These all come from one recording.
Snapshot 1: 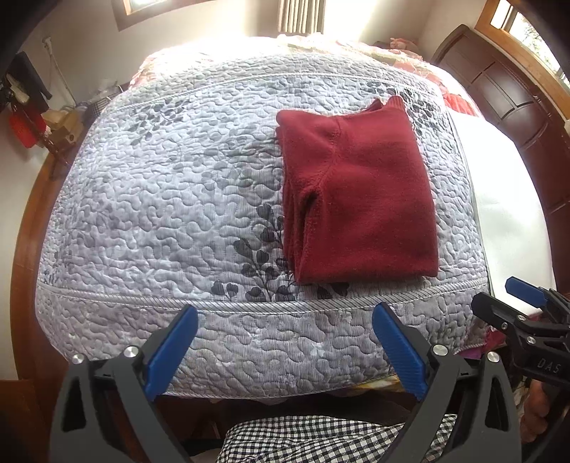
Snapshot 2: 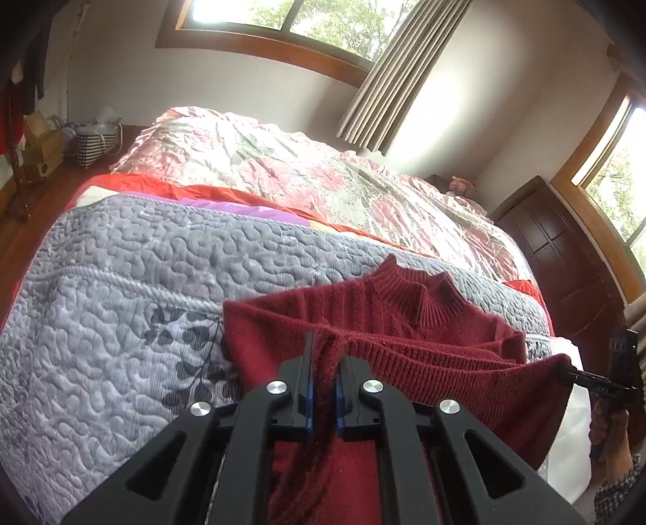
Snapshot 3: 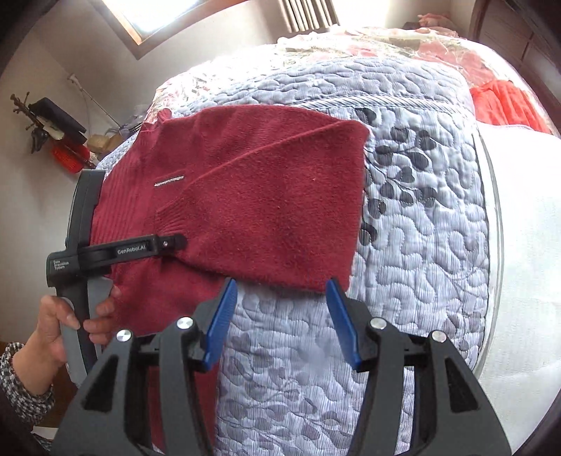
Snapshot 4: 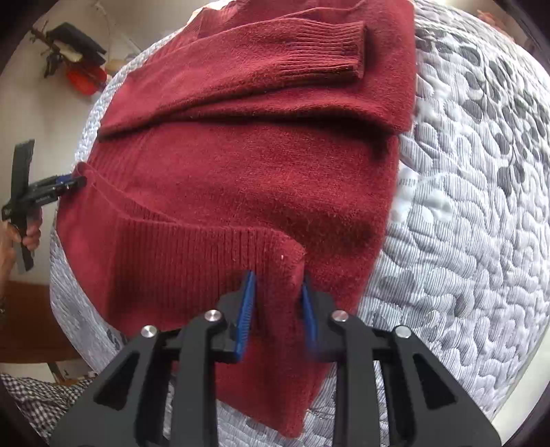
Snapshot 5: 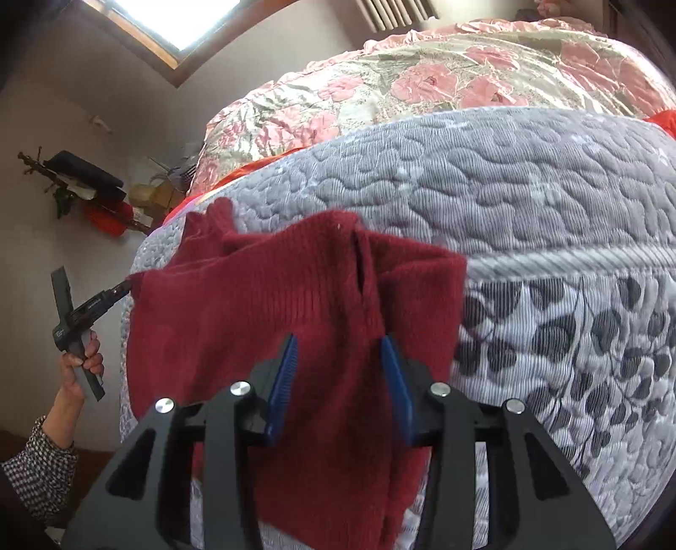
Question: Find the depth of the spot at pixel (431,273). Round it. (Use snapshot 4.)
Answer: 0.11 m

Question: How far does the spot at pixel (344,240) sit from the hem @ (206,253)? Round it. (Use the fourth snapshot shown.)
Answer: 0.09 m

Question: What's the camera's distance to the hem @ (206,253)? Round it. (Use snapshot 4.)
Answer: 0.13 m

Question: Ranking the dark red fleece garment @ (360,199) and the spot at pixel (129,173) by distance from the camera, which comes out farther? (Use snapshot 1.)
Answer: The spot at pixel (129,173)

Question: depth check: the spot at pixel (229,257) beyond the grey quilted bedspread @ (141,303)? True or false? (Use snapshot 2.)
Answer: True

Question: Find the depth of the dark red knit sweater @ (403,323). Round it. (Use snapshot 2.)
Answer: 0.30 m

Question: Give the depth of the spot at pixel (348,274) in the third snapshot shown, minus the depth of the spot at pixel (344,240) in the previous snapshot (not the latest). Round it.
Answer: 0.06 m

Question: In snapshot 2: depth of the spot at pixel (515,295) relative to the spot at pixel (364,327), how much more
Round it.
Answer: 0.16 m

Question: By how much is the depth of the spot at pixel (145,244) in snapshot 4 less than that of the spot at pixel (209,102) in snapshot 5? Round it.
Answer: 1.35 m

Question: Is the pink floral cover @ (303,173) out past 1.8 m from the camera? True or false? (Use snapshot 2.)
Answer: False

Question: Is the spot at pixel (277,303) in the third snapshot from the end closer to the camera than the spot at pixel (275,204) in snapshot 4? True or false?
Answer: False

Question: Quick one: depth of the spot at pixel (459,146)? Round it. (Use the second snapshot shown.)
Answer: 1.53 m

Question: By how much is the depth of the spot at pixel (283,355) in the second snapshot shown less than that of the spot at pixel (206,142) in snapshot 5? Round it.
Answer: 0.86 m

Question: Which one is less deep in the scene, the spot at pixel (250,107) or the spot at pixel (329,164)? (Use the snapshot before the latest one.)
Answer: The spot at pixel (329,164)

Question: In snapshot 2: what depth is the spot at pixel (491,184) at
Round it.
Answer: 1.56 m

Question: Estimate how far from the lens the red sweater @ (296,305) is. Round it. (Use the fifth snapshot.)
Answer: 0.17 m

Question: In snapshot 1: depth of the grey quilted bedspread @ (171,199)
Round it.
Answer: 0.33 m

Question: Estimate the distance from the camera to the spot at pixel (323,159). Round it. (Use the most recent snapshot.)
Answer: 0.22 m

